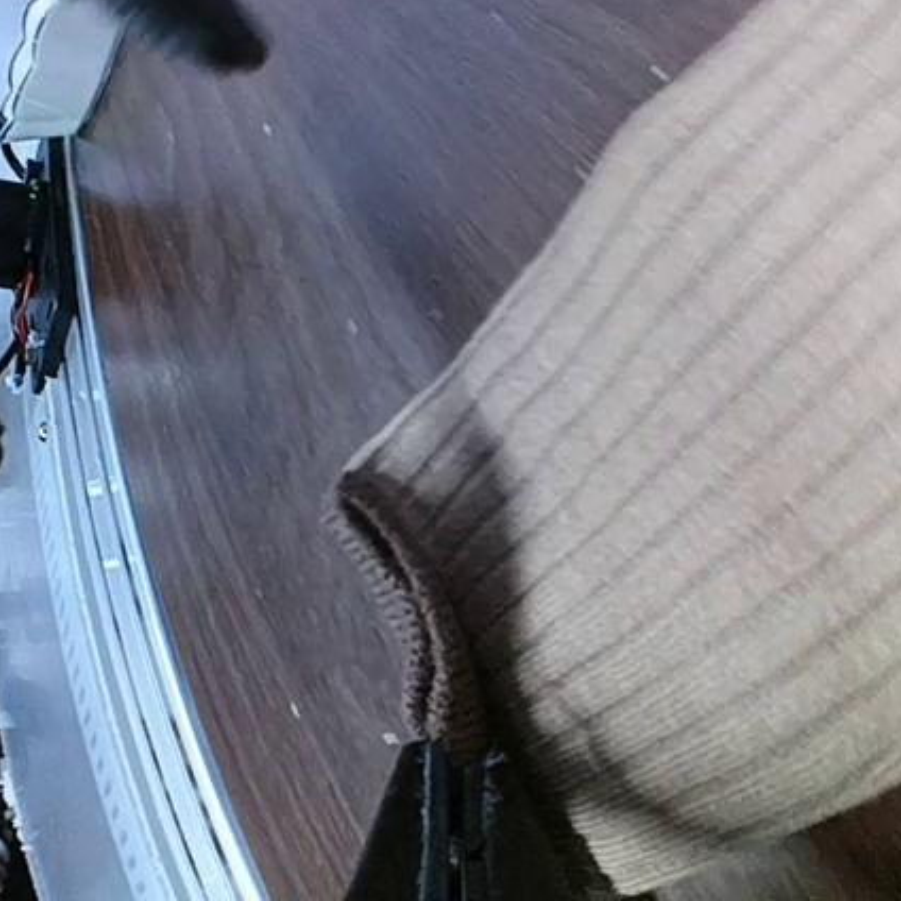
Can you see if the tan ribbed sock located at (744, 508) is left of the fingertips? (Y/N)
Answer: N
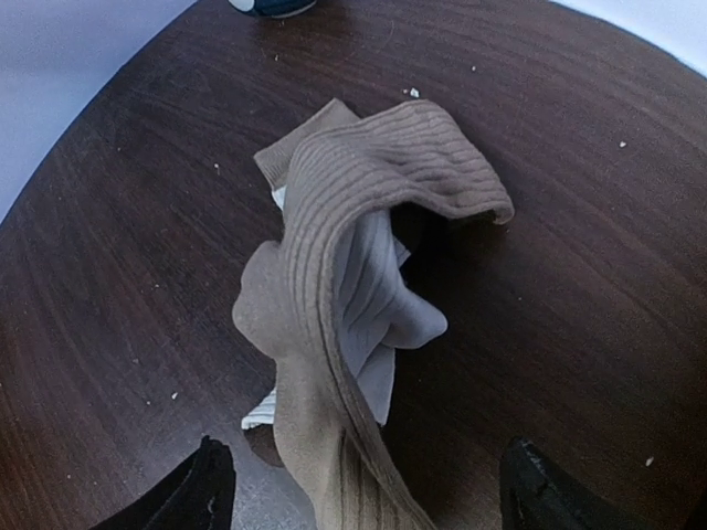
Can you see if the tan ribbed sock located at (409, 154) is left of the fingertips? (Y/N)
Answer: N
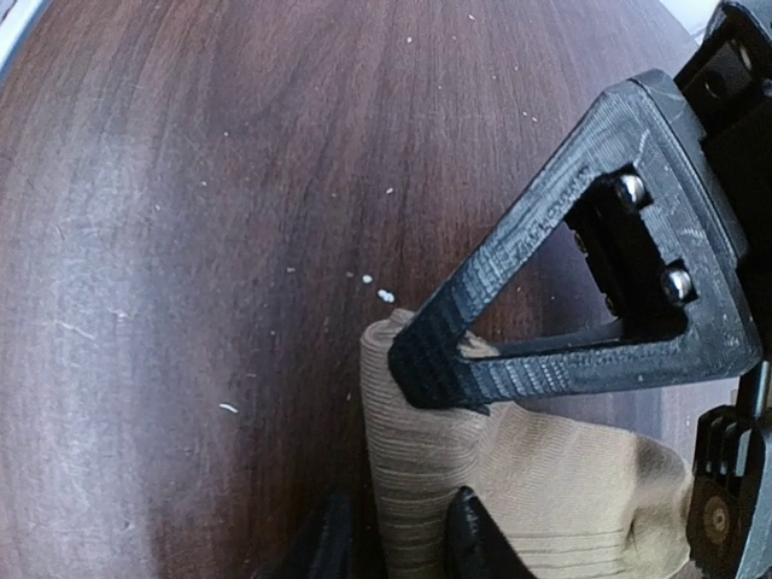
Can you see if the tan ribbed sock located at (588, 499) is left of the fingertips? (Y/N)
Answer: N
